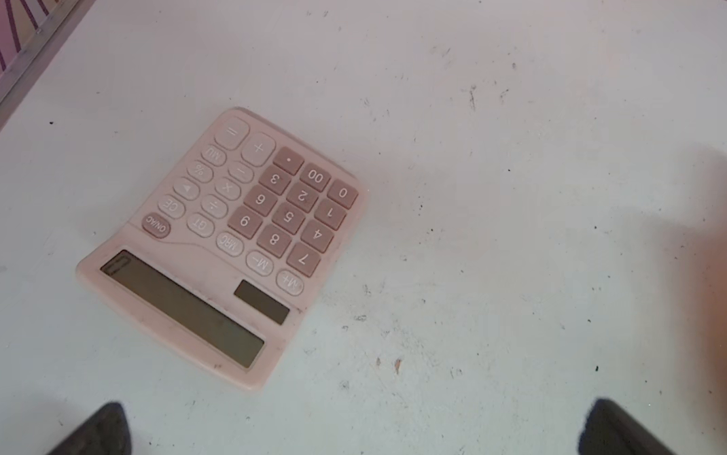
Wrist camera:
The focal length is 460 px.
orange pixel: can't see any orange
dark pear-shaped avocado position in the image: dark pear-shaped avocado not found
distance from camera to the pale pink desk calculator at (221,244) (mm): 278
